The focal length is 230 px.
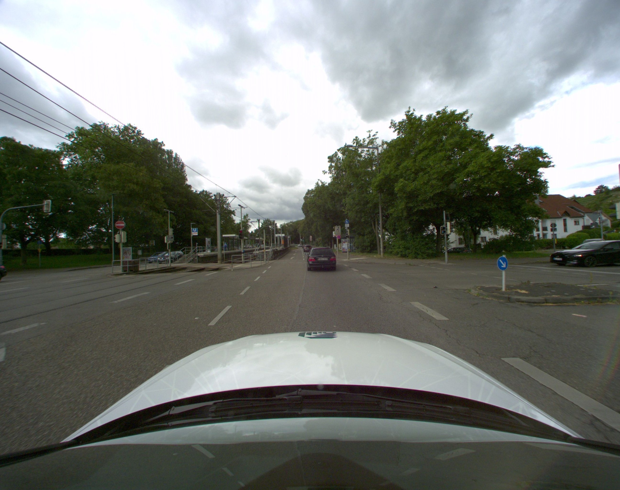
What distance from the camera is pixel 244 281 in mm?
10102

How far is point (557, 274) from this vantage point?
1048 centimetres

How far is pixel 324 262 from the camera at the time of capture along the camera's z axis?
13.1 metres

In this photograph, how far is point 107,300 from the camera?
669cm

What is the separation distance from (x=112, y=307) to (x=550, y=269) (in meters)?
18.3

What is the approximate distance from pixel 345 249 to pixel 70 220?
36.4 m

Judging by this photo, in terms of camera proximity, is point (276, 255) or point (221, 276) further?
point (276, 255)

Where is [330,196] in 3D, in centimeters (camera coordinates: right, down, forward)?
(255, -744, 3718)

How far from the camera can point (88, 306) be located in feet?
19.6

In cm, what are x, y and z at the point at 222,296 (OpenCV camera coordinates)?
(-282, 161, 715)

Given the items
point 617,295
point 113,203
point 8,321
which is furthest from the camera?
point 113,203

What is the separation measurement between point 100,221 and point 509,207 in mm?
50965

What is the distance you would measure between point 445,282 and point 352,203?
17.5 metres

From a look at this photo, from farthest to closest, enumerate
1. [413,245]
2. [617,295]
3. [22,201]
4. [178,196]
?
[178,196] → [22,201] → [413,245] → [617,295]

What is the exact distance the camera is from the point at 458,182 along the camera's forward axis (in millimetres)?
15972

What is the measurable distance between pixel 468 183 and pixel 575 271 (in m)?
7.56

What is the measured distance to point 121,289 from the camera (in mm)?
8525

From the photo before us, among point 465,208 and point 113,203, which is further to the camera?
point 113,203

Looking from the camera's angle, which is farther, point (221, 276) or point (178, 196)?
point (178, 196)

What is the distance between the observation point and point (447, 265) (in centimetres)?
1557

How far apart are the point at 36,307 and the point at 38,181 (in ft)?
112

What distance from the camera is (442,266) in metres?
15.2

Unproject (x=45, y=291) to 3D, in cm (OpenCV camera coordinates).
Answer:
(-1047, 184, 905)
